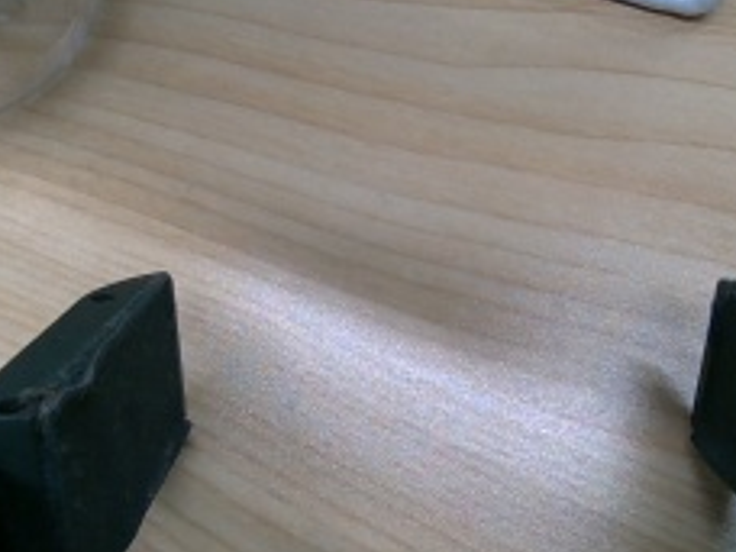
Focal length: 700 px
Need depth of pixel (104, 382) from the camera. (in cm) Answer in JSON.
Answer:
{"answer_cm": 6.9}
What is the depth value of pixel (501, 8) in cm? Answer in JSON.
Answer:
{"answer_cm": 14.4}
Give me the range from the camera to pixel (211, 11). (in cm) Answer in JSON.
Answer:
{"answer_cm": 14.5}
how far away is pixel (334, 295) from the camera in this shot
(in cm) Answer in JSON.
Answer:
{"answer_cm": 11.3}
